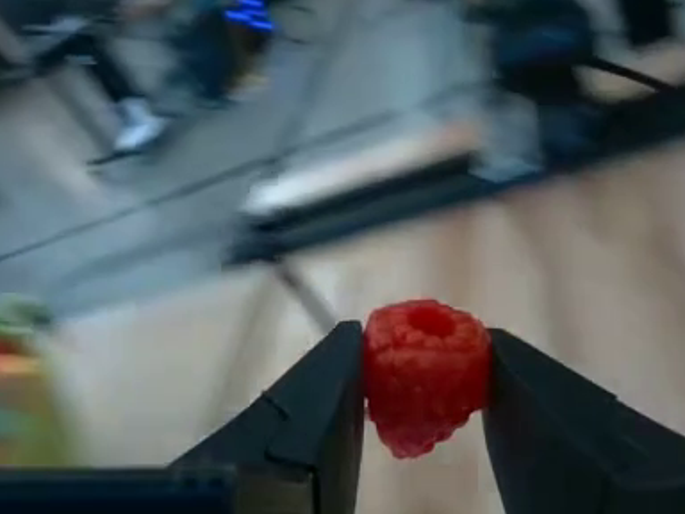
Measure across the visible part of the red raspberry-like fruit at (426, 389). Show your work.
True size ≈ 2.8 cm
Opposite edges: (426, 300), (426, 452)
Size in pixels = 452 - 300 = 152 px
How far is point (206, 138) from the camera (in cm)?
404.9
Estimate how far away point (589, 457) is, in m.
0.062
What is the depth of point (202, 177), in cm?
353.0
